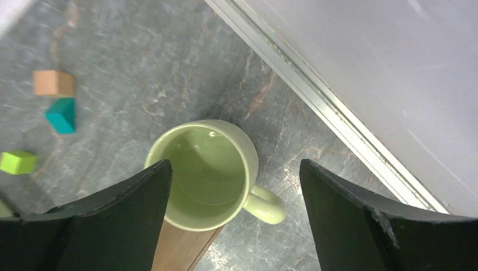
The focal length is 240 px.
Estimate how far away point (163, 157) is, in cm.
22.7
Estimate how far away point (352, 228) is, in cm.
8.2
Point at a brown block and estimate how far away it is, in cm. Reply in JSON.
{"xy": [53, 83], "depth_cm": 30.4}
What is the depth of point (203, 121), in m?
0.229
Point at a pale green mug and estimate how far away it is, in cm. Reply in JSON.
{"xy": [208, 149], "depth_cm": 29.0}
